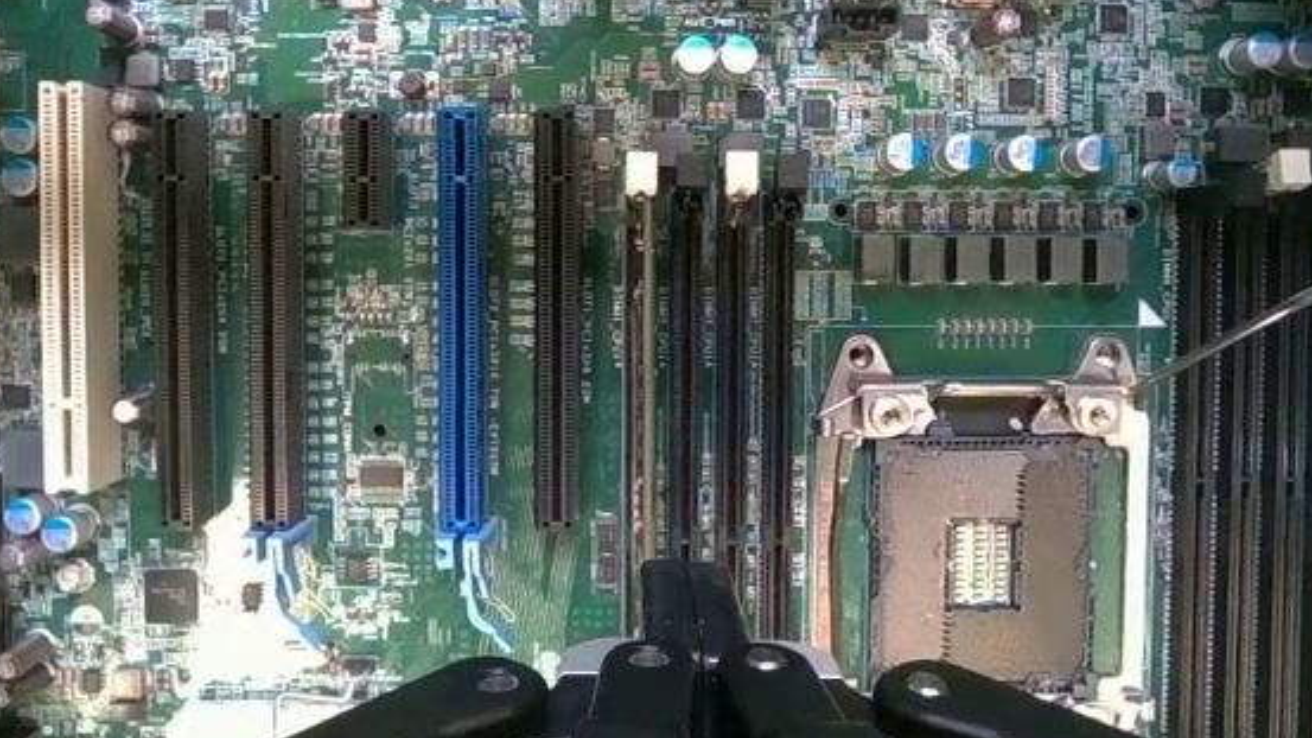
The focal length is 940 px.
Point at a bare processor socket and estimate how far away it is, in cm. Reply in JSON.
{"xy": [983, 542], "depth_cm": 20.9}
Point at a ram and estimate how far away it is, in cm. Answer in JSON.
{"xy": [639, 385], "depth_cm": 20.8}
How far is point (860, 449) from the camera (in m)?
0.209
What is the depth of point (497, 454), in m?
0.209
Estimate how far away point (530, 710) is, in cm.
9.9
